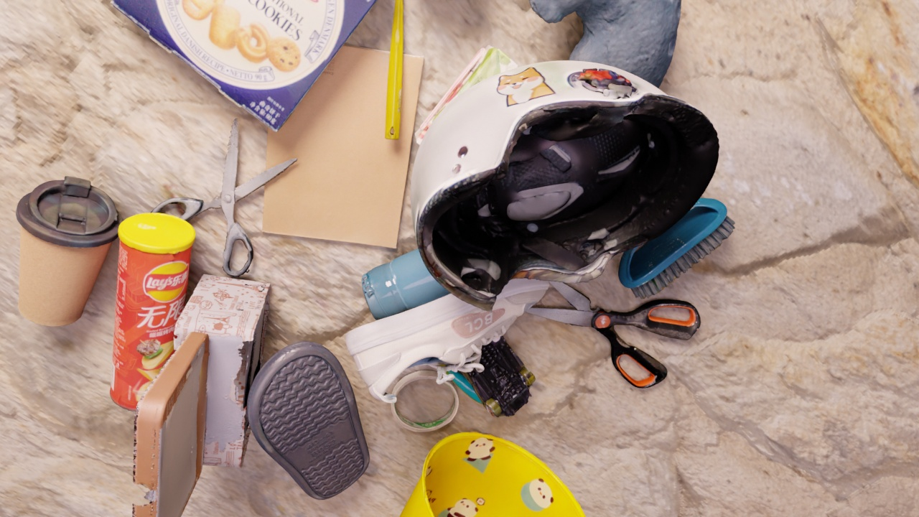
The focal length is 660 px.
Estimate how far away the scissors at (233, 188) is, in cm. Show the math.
Edge pixels: (235, 118), (156, 212)
True size across the line of sight: about 13.0 cm
Apparent size = sqrt((235 - 156)^2 + (212 - 118)^2) = 123 px
Distance = focal length * true size / apparent size = 660 * 13.0 / 123 = 69.8 cm
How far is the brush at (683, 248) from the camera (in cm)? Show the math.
Edge pixels: (623, 285), (727, 211)
True size across the line of sight: about 14.7 cm
Apparent size = sqrt((727 - 623)^2 + (285 - 211)^2) = 128 px
Distance = focal length * true size / apparent size = 660 * 14.7 / 128 = 75.8 cm
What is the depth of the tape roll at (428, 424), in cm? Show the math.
Edge pixels: (390, 404), (459, 404)
True size across the line of sight: about 8.7 cm
Apparent size = 459 - 390 = 69 px
Distance = focal length * true size / apparent size = 660 * 8.7 / 69 = 83.2 cm
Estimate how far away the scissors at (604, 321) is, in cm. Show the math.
Edge pixels: (536, 307), (652, 386)
True size across the line of sight: about 17.3 cm
Apparent size = sqrt((652 - 536)^2 + (386 - 307)^2) = 140 px
Distance = focal length * true size / apparent size = 660 * 17.3 / 140 = 81.6 cm
